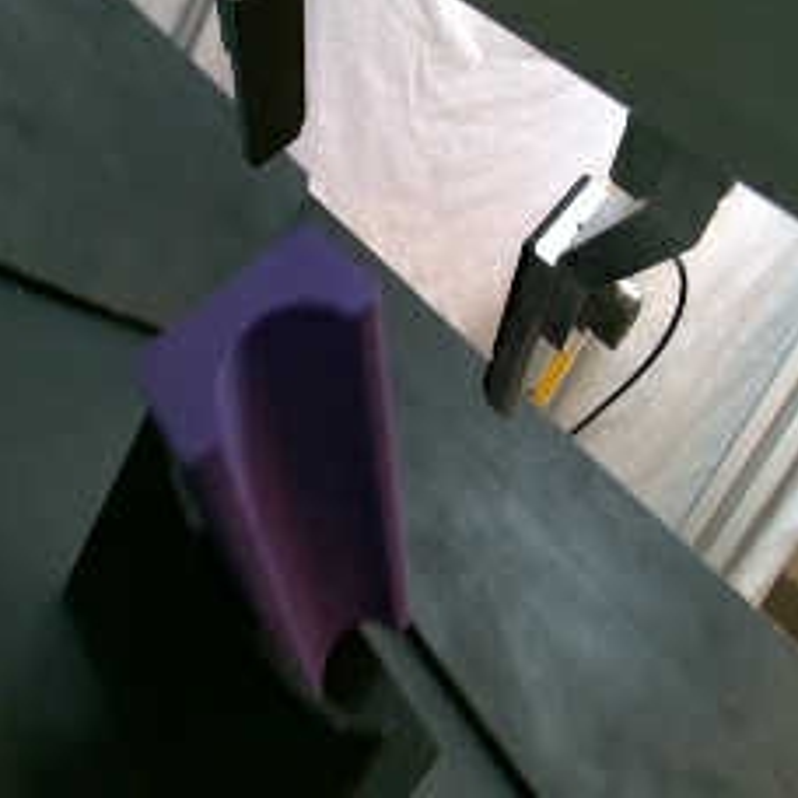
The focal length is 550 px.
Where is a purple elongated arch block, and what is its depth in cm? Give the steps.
Position in the image: (271, 400)
Edges: (205, 520), (391, 414)
Size in the image = √((391 − 205)² + (520 − 414)²) = 214 px
Physical size ≈ 6.1 cm
Distance = focal length × physical size ÷ size in the image = 550 × 6.1 ÷ 214 = 15.7 cm
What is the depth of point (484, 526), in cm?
41.3
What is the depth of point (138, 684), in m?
0.184
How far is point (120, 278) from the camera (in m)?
0.425
